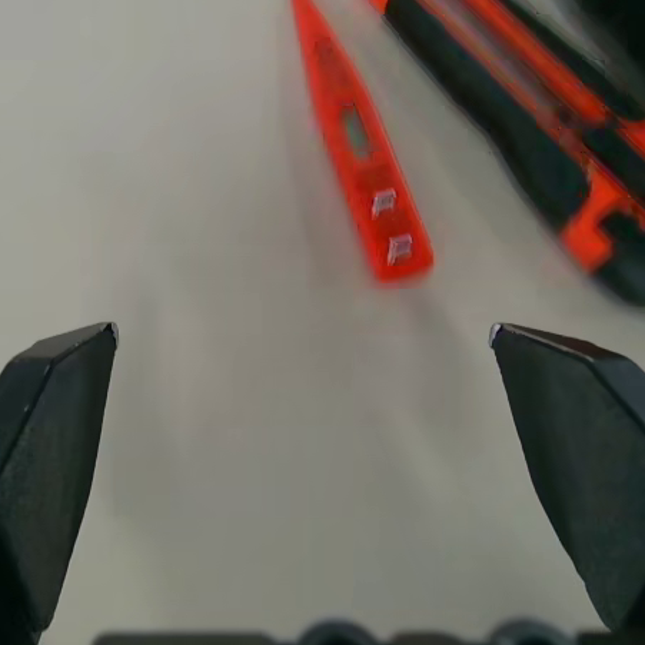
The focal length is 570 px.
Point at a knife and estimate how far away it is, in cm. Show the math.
Location: (534, 119)
Opposite edges: (497, 148), (601, 65)
Span in pixels = sqrt((601 - 497)^2 + (148 - 65)^2) = 133 px
True span ≈ 3.8 cm
Distance from the camera = focal length * true span / span in pixels = 570 * 3.8 / 133 = 16.3 cm
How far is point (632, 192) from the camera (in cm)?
15.3
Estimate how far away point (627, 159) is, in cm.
15.4
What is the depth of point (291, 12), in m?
0.190
